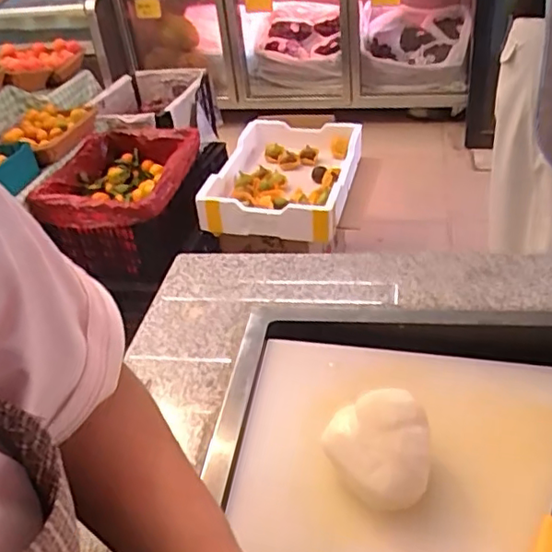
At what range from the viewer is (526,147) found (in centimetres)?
113.1

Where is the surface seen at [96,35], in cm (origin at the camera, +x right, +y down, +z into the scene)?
(-70.9, -95.0, 232.3)

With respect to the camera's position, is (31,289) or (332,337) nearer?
(31,289)

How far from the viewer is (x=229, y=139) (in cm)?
244.7

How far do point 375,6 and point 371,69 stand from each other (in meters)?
0.298

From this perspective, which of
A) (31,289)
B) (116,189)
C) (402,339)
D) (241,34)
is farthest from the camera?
(241,34)

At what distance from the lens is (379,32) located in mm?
2193

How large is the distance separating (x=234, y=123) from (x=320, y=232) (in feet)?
3.819

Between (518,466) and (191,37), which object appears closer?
(518,466)

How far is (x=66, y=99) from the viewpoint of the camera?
1892 mm

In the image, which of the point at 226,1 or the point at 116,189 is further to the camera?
the point at 226,1

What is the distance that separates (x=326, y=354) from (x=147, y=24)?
219.3 cm

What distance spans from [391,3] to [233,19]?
762 mm

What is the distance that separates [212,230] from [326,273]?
94.4 centimetres

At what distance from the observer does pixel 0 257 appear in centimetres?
27.4

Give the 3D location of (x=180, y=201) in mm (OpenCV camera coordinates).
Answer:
(-267, -209, 1654)

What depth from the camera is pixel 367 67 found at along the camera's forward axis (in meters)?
2.377

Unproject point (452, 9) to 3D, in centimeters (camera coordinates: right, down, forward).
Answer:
(57.0, -85.8, 188.7)

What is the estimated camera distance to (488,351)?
632mm

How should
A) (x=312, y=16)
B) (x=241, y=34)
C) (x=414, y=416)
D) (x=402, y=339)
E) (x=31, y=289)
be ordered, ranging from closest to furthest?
(x=31, y=289)
(x=414, y=416)
(x=402, y=339)
(x=312, y=16)
(x=241, y=34)

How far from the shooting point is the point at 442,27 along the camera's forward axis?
78.51 inches

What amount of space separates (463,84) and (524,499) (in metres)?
1.988

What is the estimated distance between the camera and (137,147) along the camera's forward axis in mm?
1815
